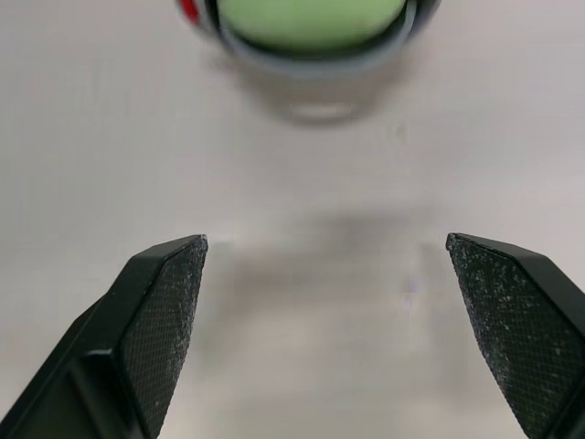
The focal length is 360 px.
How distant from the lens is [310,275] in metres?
0.119

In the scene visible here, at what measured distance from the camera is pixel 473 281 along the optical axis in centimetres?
8.9

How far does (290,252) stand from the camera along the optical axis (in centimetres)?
12.0

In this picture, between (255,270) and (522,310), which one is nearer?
(522,310)

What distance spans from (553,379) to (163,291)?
0.073 m

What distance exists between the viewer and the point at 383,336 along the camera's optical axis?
11.5cm

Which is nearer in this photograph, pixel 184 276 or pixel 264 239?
pixel 184 276

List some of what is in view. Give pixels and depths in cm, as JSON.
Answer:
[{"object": "green soap", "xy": [311, 17], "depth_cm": 7.8}]

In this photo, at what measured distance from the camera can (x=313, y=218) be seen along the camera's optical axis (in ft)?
0.406

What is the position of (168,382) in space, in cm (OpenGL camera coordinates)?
(-2.6, -3.4, -7.3)

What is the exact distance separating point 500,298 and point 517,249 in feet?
0.039

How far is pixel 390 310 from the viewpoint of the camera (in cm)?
11.8

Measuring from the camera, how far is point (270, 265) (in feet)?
0.386

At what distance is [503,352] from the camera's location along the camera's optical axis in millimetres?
75

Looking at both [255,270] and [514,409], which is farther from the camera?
[255,270]

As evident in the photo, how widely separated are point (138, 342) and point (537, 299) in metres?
0.073

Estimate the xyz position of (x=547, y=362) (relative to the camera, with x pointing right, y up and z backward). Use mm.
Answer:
(45, -25, -63)

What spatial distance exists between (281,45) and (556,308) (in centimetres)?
7.9
